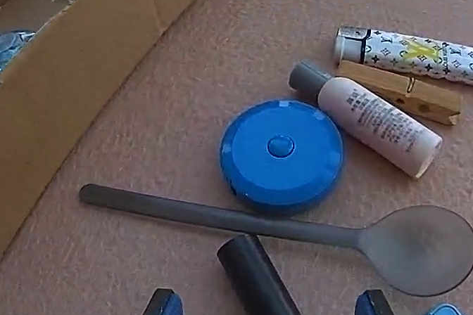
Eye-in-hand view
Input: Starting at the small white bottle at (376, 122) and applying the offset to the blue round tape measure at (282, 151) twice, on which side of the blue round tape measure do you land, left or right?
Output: left
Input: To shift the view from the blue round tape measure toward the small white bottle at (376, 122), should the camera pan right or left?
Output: right
